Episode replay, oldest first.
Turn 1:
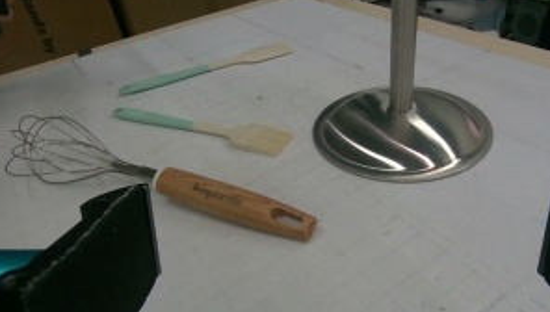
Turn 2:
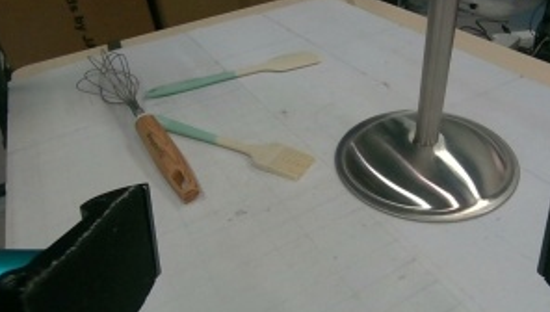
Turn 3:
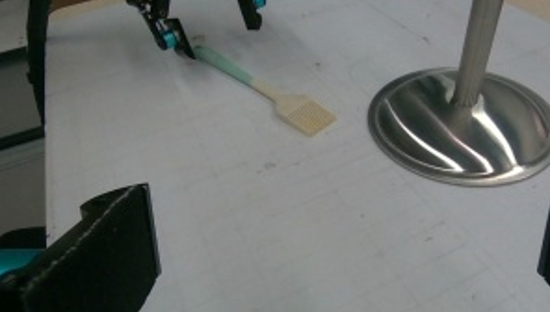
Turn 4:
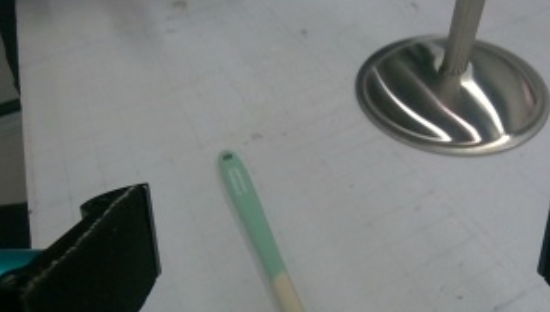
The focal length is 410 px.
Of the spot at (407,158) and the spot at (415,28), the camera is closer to the spot at (407,158).
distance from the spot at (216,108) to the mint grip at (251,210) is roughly 11.1 centimeters
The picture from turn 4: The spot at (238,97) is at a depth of 34.0 centimeters.
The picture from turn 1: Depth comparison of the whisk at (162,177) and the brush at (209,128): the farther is the brush.
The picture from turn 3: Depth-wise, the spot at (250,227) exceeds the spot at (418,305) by 5.7 centimeters.
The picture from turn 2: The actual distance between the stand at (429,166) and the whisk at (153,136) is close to 23.8 centimeters.
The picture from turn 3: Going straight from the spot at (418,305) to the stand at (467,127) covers 15.1 centimeters.
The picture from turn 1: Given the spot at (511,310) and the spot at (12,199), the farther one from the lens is the spot at (12,199).
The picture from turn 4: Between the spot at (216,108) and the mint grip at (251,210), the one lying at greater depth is the spot at (216,108).
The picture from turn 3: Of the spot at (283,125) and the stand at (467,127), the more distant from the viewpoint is the spot at (283,125).
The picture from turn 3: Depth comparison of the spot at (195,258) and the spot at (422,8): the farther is the spot at (422,8).
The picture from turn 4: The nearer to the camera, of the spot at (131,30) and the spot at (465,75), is the spot at (465,75).
